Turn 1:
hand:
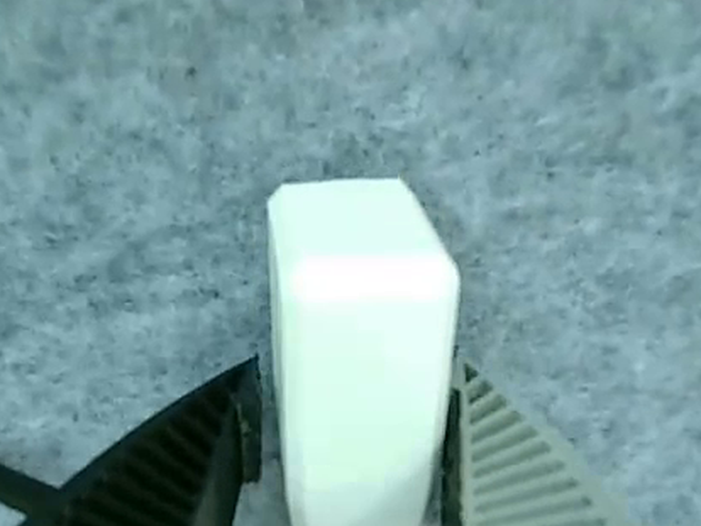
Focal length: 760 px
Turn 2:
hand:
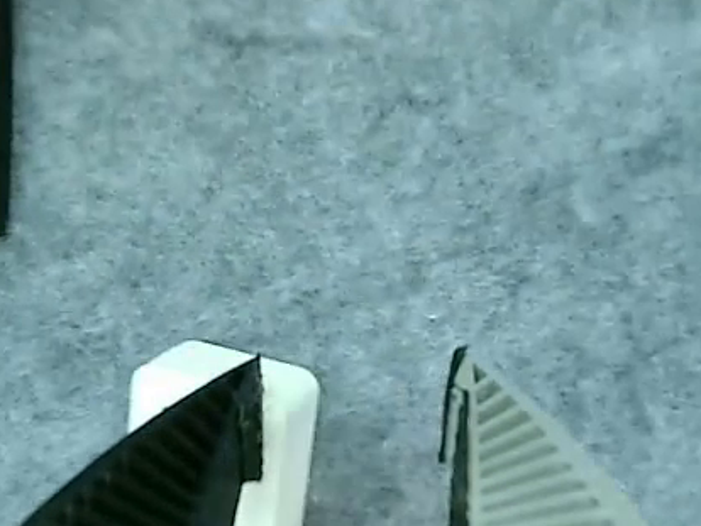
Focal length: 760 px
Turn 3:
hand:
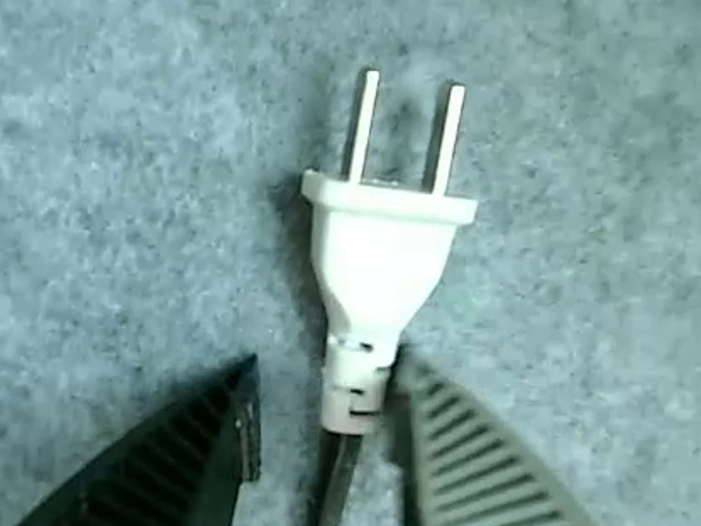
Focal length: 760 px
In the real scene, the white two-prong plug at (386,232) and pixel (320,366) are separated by 2.7 centimetres, point to point.
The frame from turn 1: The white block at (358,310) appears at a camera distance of 9.4 centimetres.
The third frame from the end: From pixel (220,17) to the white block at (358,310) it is 4.6 centimetres.
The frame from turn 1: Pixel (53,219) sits 11.6 centimetres from the camera.
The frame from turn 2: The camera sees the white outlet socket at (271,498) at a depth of 13.2 centimetres.
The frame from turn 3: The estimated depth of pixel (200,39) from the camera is 10.5 centimetres.
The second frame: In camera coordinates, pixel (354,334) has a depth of 14.6 centimetres.
